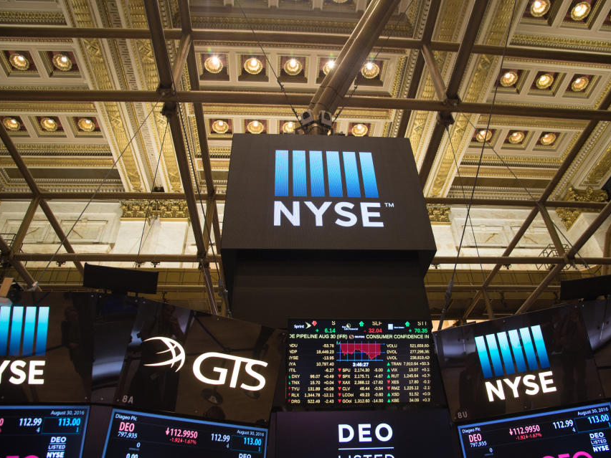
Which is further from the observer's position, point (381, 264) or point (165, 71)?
point (165, 71)

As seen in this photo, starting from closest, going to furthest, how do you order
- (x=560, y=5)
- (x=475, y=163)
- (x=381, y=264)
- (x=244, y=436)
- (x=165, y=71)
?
(x=244, y=436) < (x=381, y=264) < (x=165, y=71) < (x=560, y=5) < (x=475, y=163)

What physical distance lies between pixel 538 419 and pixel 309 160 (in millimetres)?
3957

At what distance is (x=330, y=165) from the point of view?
228 inches

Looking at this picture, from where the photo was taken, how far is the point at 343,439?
3.90m

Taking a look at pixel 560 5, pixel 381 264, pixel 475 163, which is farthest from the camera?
pixel 475 163

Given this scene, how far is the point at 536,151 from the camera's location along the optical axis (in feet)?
59.9

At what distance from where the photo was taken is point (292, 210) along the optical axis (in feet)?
17.4

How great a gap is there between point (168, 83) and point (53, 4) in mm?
9640

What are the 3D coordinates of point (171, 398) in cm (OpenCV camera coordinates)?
(-118, 150, 391)

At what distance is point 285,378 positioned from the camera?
4.34m

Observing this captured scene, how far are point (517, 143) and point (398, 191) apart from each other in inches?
587

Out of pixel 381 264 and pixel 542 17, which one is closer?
pixel 381 264

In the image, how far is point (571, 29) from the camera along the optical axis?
14.2 m

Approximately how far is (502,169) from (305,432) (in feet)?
57.8

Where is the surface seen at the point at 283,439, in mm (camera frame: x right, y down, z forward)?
(-191, 1857, 3886)

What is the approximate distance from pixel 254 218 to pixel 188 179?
170 inches

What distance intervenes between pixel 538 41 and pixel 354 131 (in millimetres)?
6904

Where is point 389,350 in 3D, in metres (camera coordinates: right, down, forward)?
(0.85, 1.23, 4.43)

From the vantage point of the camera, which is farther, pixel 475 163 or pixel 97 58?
pixel 475 163

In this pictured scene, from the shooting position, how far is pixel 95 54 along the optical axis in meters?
14.1

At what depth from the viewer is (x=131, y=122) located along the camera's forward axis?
16162mm

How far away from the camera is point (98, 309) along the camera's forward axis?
398 cm
